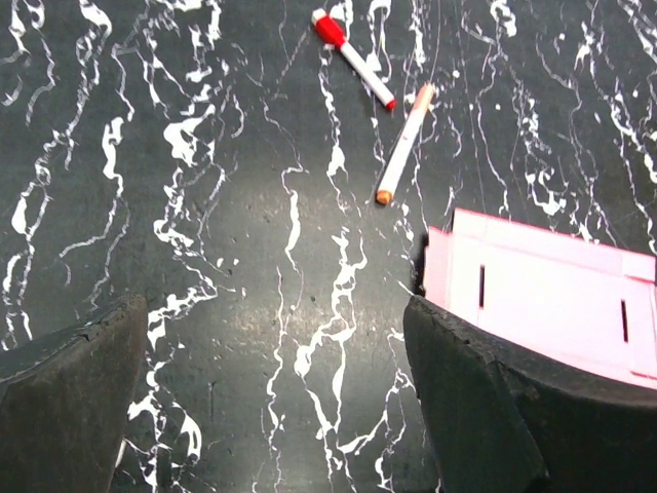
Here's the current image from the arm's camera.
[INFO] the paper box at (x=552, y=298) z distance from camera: 0.37 m.
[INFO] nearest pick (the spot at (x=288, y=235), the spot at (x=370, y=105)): The spot at (x=288, y=235).
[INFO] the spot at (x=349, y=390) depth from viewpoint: 0.31 m.
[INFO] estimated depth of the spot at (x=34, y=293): 0.28 m.
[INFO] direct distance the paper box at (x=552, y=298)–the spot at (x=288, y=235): 0.22 m.
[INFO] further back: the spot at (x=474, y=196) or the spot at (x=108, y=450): The spot at (x=474, y=196).
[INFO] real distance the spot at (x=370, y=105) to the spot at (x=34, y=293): 0.30 m.
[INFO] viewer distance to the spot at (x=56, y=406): 0.08 m.
